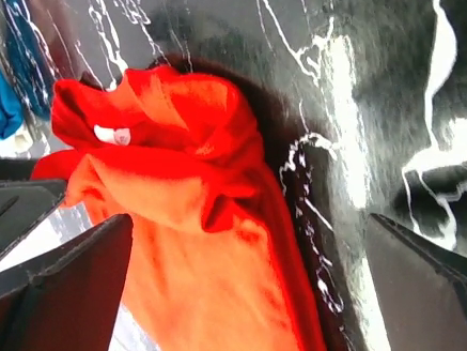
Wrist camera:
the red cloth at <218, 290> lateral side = left
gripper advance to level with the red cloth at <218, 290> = 1.6 centimeters
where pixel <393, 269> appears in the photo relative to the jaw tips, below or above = below
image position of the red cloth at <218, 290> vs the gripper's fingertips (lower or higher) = lower
